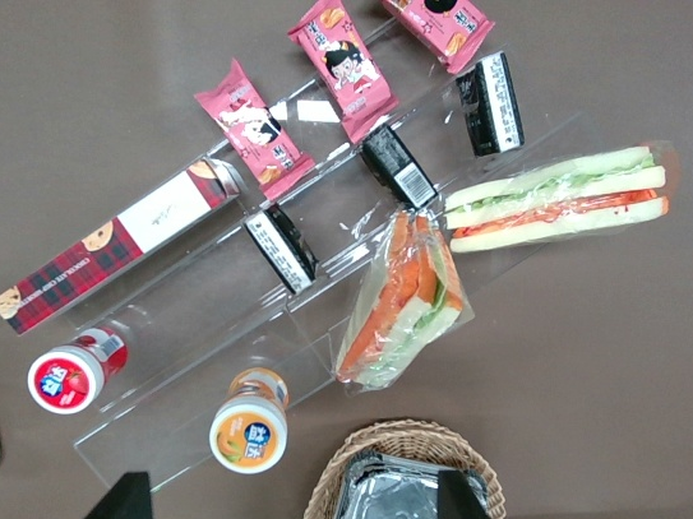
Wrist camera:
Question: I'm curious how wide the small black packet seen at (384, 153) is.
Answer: about 3.3 centimeters

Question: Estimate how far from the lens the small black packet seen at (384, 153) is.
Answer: about 40.5 centimeters

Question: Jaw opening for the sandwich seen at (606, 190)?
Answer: about 5.1 centimeters

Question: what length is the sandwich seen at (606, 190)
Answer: about 15.0 centimeters

